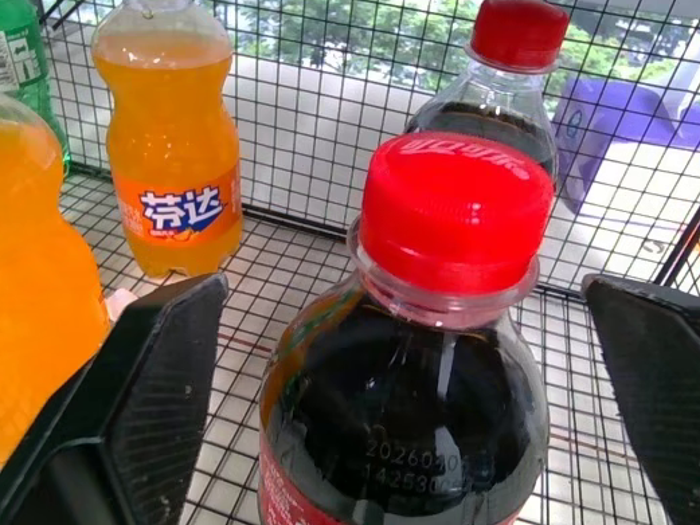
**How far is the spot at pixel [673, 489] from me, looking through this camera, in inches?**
That's 3.0 inches.

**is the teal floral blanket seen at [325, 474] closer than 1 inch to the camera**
I can't see the teal floral blanket here.

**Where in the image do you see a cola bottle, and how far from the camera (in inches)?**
[406, 384], 3.6 inches

